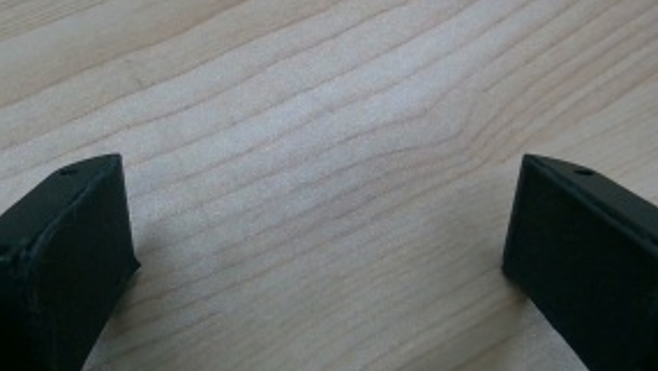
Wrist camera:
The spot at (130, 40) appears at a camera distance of 0.121 m.
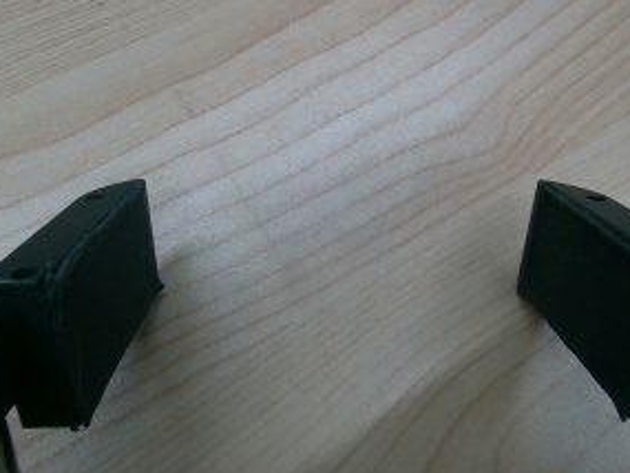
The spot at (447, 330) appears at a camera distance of 0.100 m.
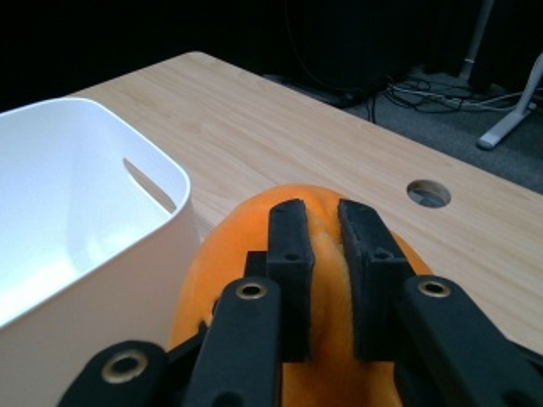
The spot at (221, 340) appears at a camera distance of 0.058 m.
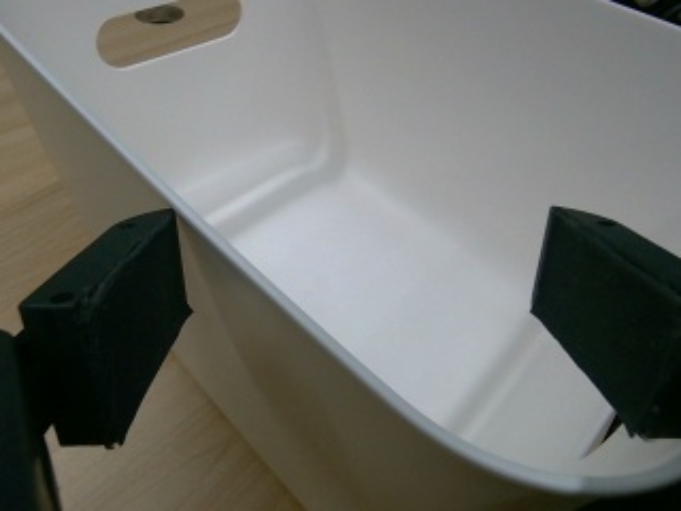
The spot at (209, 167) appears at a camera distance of 0.286 m.
